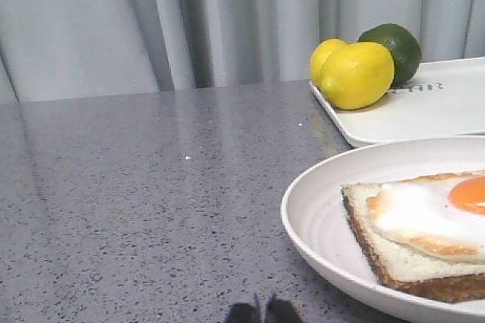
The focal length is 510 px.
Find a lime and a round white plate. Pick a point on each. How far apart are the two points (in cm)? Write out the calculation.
Lime: at (394, 46), depth ~ 55.2 cm
Round white plate: at (324, 233), depth ~ 29.2 cm
Offset across the image ~ 21.9 cm
Depth offset = 55.2 - 29.2 = 26.0 cm
Straight-line distance = sqrt(offset across the image**2 + depth offset**2) = sqrt(21.9**2 + 26.0**2) = 34.0 cm
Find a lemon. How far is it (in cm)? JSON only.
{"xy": [354, 74], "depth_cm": 49.4}
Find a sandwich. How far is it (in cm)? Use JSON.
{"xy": [479, 229], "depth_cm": 24.4}
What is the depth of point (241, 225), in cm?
32.2
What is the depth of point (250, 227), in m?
0.319
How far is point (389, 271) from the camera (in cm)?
23.1
